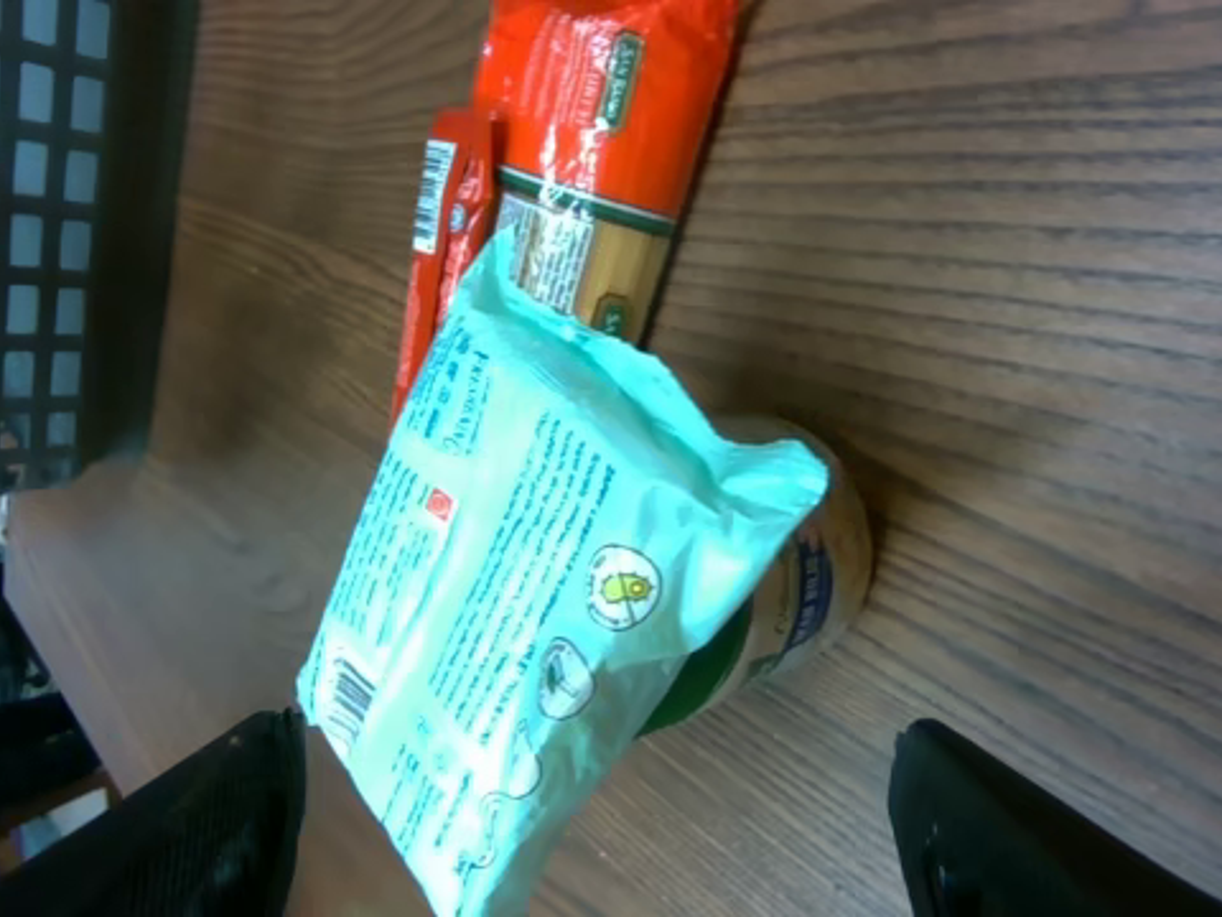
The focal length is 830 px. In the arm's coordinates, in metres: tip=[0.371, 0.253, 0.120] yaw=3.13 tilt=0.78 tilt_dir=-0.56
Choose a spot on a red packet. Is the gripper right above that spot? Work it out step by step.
Red packet: pixel (454, 212)
Going straight down, the gripper lands at: (957, 582)
Error right in the picture ~ -0.129 m
Error up in the picture ~ 0.096 m
Picture right, in the arm's axes = (cos(yaw), sin(yaw)) = (cos(3.13), sin(3.13)) = (-1.000, 0.012)
Picture up, in the arm's axes = (-sin(yaw), cos(yaw)) = (-0.012, -1.000)
Move = error right * picture right + error up * picture up = -0.129 * (-1.000, 0.012) + 0.096 * (-0.012, -1.000) = (0.128, -0.098) m
Goal = tip + move = (0.371, 0.253) + (0.128, -0.098) = (0.499, 0.155) m
Length of the move = sqrt(0.128**2 + (-0.098)**2) = 0.161 m
Lined up (within 0.02 m)? 0.161 >= 0.02, so no
